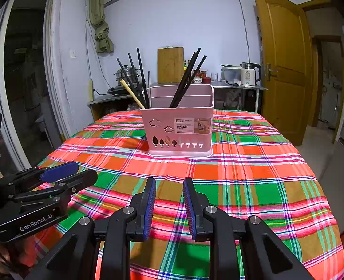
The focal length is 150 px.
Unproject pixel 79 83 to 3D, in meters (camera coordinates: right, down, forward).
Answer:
(-0.930, -0.578, 1.173)

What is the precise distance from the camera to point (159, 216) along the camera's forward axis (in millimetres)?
181

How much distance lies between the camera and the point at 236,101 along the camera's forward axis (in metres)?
1.52

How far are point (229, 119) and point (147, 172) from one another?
0.36 metres

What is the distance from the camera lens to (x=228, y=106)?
5.064 ft

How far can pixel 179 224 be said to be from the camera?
0.17 meters

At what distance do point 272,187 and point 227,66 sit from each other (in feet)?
4.78

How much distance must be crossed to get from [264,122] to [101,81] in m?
1.73

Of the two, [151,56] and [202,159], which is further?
[151,56]

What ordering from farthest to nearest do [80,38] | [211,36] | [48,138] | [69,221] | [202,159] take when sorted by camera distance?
1. [48,138]
2. [211,36]
3. [80,38]
4. [202,159]
5. [69,221]

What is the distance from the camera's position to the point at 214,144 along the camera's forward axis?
34.0 centimetres

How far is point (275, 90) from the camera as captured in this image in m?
1.17

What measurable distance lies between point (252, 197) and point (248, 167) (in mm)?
73

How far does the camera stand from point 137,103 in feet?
0.90

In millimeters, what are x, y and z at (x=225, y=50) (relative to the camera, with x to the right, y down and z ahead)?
(626, -1054, 1380)

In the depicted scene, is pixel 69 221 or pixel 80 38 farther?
pixel 80 38

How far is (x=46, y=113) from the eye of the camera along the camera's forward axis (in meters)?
1.38
